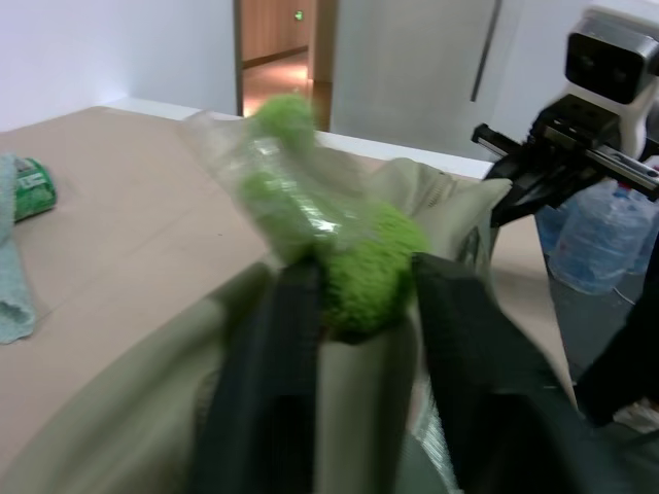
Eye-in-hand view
camera range gap the point at (39, 312) over the plush @ (371, 256) - 20.2 cm
the point at (314, 234) depth from viewpoint - 9.4 cm
straight-line distance the point at (133, 62) to the plush @ (371, 256) - 93.0 cm
